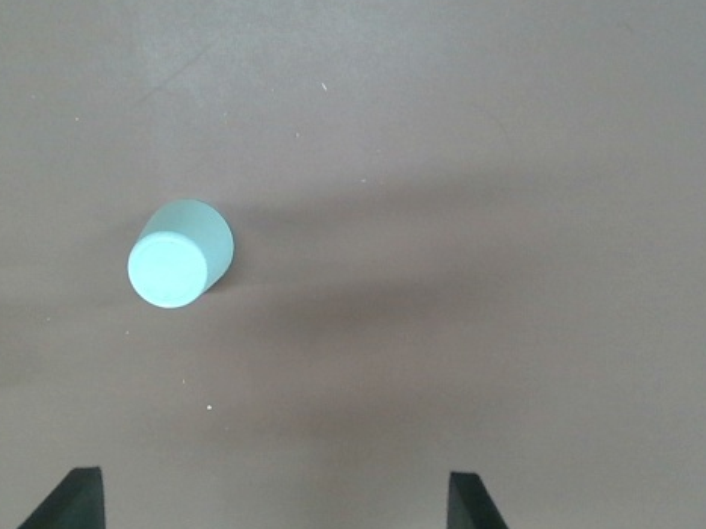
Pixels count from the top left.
Input: So how far away from us is the mint cup @ column 180, row 256 in this picture?
Output: 40.3 centimetres
Input: Find out if pixel column 20, row 15 is farther than 70 centimetres from the camera
Reply YES or NO.
Output: NO
Input: Quick one: depth of pixel column 694, row 275?
Output: 51.8 centimetres
Input: Check whether the distance from the camera to pixel column 375, row 354 is below 22 centimetres. Reply YES or NO.
Output: NO
Input: Is distance camera to pixel column 129, row 342 smaller than 30 centimetres? Reply YES or NO.
Output: NO
Input: Is pixel column 581, row 130 at less than 88 centimetres from the camera? Reply YES or NO.
Output: YES
Input: Along the viewing direction, how far away is pixel column 443, row 334?
Output: 52.1 centimetres
Input: Looking at this photo, what's the depth of pixel column 647, row 304?
Output: 52.3 centimetres
